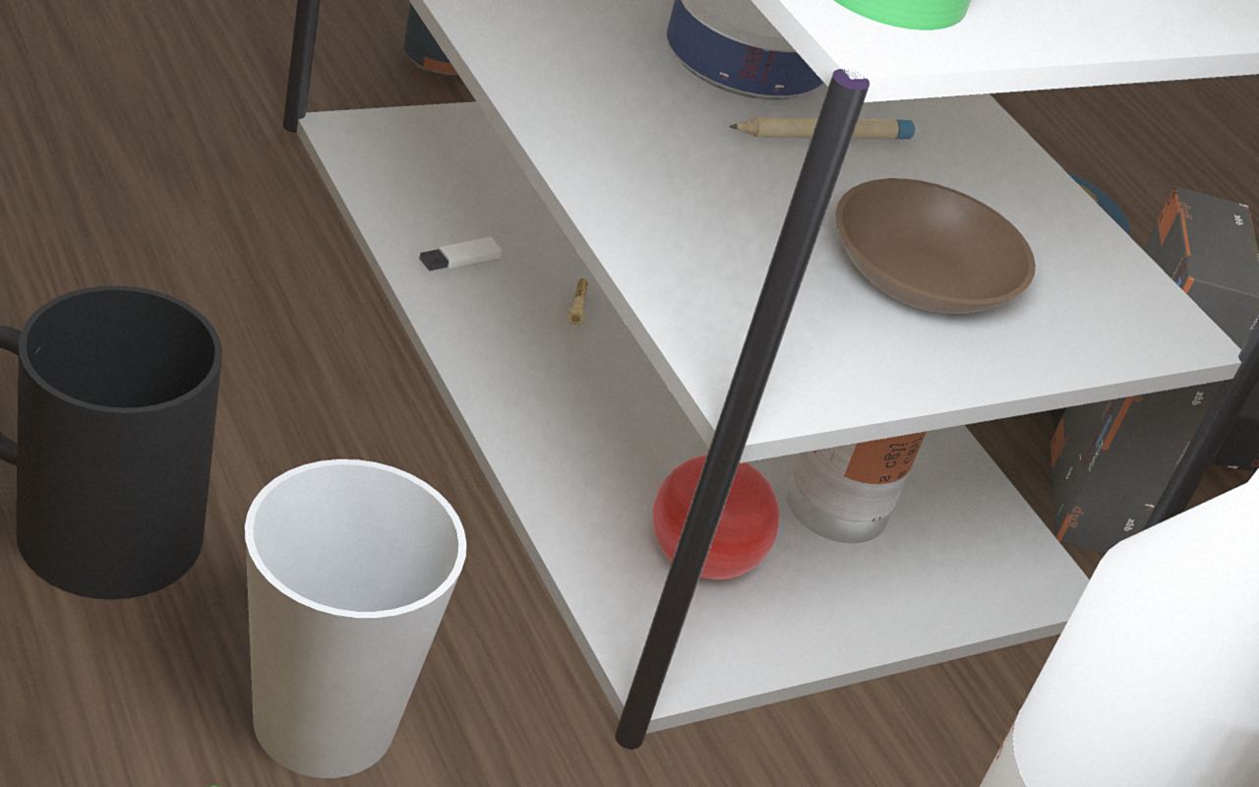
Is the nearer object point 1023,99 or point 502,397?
point 502,397

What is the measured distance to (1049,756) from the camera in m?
0.639

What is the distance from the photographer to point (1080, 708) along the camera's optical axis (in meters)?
0.622

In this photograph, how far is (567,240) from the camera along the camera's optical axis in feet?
3.590

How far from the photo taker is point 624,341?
1033mm

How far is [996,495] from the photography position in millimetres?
1002

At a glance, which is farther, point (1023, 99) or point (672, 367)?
point (1023, 99)

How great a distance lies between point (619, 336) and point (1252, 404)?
1.192 ft

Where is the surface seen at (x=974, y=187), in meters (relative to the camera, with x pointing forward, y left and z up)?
(0.911, -0.167, 0.100)

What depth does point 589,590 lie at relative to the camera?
88.4cm

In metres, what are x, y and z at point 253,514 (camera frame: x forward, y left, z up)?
(0.729, 0.146, -0.047)

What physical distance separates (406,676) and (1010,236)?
33.3 cm

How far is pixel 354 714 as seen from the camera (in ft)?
2.460

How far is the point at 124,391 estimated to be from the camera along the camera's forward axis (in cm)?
85.4

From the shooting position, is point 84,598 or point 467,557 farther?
point 467,557

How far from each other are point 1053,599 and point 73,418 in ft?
1.600

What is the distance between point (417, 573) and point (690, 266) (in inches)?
6.91
